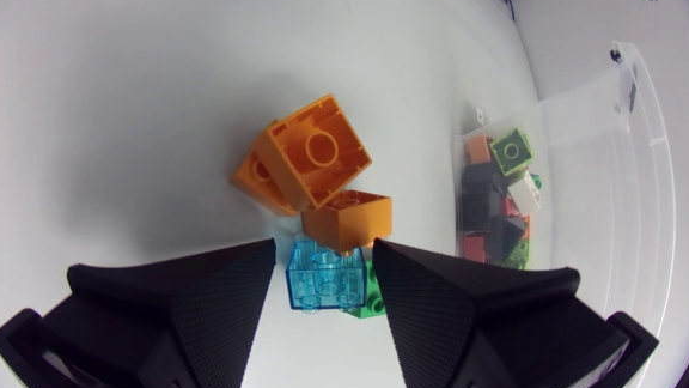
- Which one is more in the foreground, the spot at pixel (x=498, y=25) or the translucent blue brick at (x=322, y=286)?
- the translucent blue brick at (x=322, y=286)
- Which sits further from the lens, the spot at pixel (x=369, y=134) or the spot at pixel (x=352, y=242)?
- the spot at pixel (x=369, y=134)
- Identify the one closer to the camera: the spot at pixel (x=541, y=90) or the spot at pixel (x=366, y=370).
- the spot at pixel (x=366, y=370)
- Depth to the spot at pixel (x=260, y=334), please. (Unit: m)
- 0.118 metres
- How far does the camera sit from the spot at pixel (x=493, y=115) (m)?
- 0.295 metres
